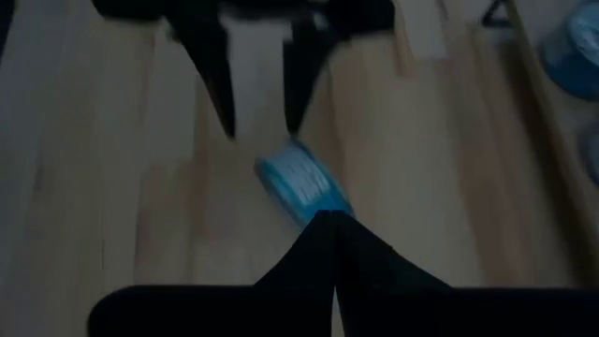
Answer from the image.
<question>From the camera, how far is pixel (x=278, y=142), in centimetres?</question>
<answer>About 29.0 centimetres.</answer>
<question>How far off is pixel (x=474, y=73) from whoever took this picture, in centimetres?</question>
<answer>32.7 centimetres from the camera.</answer>
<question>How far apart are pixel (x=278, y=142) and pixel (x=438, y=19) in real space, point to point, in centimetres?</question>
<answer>Straight line: 24.1 centimetres.</answer>
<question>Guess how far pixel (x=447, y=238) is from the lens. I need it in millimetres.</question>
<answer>About 269 millimetres from the camera.</answer>
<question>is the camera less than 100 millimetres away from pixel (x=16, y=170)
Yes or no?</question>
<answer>No</answer>
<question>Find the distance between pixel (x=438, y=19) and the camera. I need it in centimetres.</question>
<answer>Its depth is about 34.9 centimetres.</answer>
